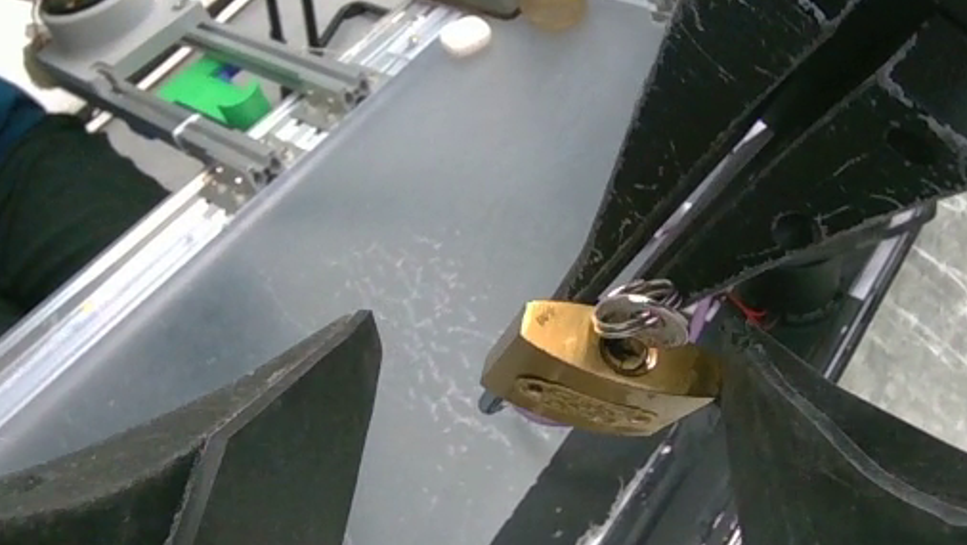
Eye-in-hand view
The brass padlock sits on which side of the fingers, left or right? -> Right.
